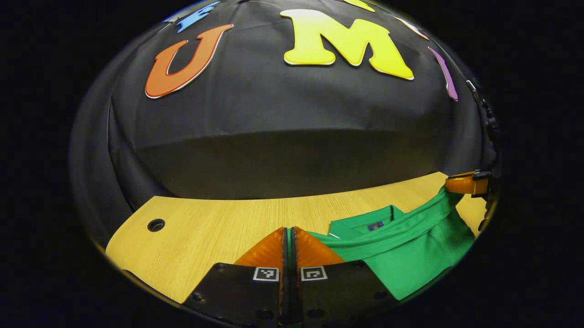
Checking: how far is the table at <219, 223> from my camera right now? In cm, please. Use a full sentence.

The table at <219, 223> sits 22.9 centimeters from the camera.

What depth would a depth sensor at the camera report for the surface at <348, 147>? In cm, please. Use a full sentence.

From where the picture was taken, the surface at <348, 147> is about 28.0 centimeters away.

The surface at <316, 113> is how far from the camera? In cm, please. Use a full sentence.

Along the camera's viewing axis, the surface at <316, 113> is 25.5 centimeters out.

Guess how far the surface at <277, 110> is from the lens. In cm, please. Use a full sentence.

Along the camera's viewing axis, the surface at <277, 110> is 25.3 centimeters out.

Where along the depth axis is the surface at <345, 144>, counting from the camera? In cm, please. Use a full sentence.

The surface at <345, 144> appears at a camera distance of 27.6 centimeters.

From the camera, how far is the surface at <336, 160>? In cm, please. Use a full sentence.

The range from the camera to the surface at <336, 160> is 29.2 centimeters.

